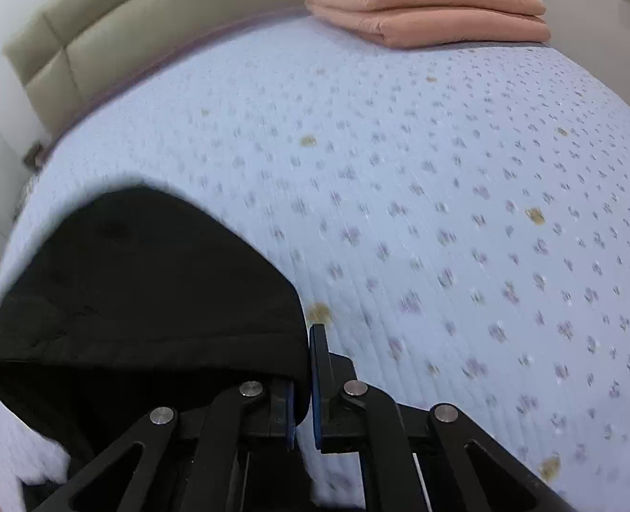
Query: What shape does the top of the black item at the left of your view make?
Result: Its top makes a rounded, dome-like curve.
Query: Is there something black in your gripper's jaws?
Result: Yes, black fabric.
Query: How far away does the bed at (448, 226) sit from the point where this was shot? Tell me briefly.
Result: About 24.8 cm from the camera.
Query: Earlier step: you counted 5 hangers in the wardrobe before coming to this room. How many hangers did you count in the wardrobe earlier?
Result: 5 hangers.
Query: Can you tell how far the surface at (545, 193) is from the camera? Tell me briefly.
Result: Around 24.4 cm.
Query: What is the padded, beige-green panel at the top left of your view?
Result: A headboard.
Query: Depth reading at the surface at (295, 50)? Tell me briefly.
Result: Roughly 58.0 cm.
